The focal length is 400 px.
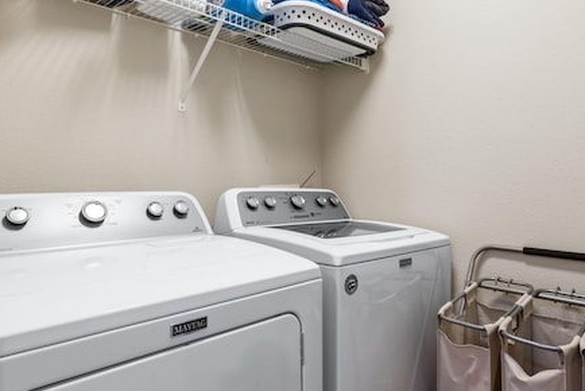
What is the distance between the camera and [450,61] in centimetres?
171

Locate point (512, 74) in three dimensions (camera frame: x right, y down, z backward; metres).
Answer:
(0.88, -0.48, -1.53)

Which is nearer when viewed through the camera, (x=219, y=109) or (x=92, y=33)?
(x=92, y=33)

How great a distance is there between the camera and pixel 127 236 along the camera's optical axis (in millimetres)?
1364

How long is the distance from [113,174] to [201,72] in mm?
592

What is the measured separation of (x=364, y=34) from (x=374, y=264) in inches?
43.8

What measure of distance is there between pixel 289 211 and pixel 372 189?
508 millimetres

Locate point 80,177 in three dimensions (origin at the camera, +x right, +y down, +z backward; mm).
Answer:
(-755, -64, -1519)

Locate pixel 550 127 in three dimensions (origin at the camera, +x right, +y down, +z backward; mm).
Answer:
(973, -257, -1429)

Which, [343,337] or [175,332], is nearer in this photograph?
[175,332]

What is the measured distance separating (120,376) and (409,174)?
149cm

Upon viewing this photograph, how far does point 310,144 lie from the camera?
228cm

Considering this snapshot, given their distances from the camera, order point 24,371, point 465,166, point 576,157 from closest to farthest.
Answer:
point 24,371, point 576,157, point 465,166

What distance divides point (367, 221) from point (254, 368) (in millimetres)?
1105

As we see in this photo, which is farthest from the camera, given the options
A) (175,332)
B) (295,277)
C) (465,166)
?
(465,166)

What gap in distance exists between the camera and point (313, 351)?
108 cm

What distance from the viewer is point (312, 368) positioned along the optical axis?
107cm

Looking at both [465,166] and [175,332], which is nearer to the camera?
[175,332]

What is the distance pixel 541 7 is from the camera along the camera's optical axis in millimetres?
1448

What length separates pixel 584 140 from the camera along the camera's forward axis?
1348 millimetres

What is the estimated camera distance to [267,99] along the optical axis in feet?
6.80

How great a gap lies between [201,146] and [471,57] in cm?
123

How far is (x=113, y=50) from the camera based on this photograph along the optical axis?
159 centimetres
